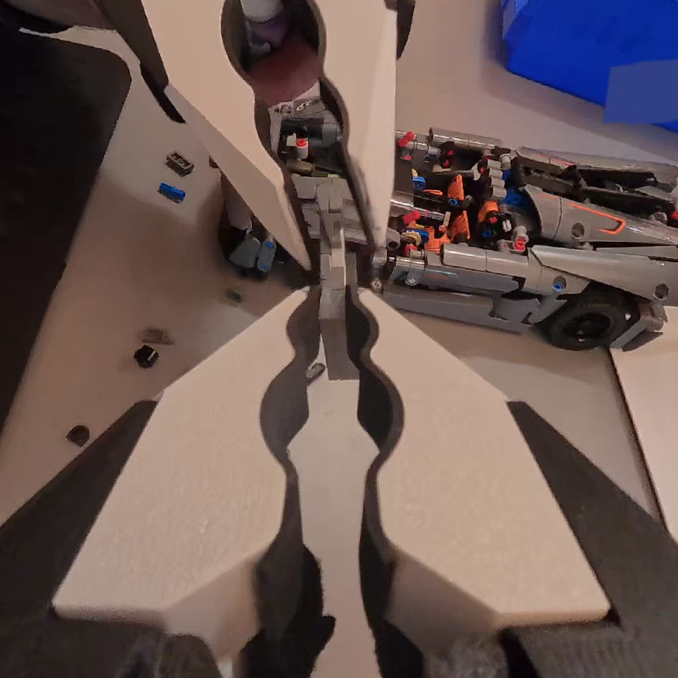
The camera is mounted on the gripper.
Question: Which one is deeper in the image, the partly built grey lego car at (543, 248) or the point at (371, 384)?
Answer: partly built grey lego car at (543, 248)

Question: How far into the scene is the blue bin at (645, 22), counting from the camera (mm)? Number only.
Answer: 472

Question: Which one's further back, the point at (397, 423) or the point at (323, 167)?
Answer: point at (323, 167)

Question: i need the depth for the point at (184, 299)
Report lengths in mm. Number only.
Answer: 303

